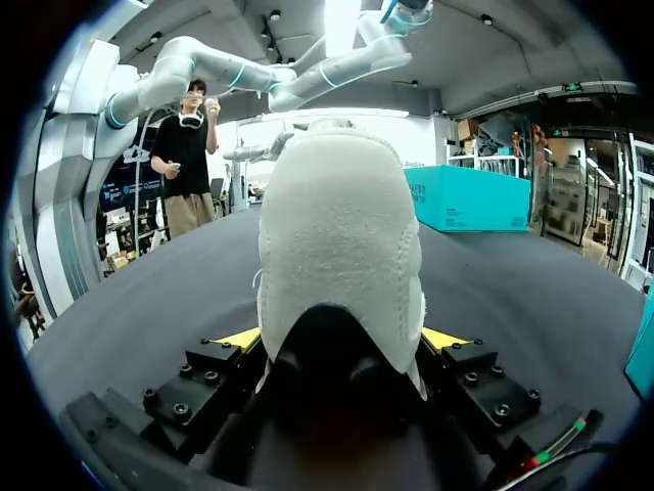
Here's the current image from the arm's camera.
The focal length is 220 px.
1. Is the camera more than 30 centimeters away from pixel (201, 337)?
No
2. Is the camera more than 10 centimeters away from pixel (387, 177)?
No
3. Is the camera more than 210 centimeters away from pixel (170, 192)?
No
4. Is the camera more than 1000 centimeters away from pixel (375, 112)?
No
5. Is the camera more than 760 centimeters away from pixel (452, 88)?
No
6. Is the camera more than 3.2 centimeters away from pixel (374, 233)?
Yes
